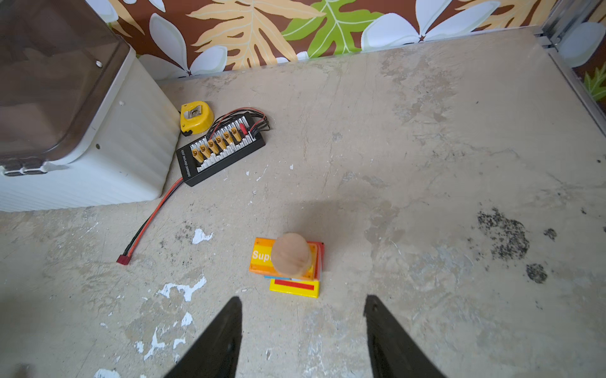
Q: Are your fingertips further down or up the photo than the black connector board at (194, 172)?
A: down
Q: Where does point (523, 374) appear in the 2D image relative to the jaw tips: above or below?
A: below
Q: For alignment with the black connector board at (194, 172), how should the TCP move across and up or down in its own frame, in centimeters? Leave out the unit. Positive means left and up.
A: [16.6, -4.5]
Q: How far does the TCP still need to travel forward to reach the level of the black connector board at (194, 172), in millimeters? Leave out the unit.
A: 251
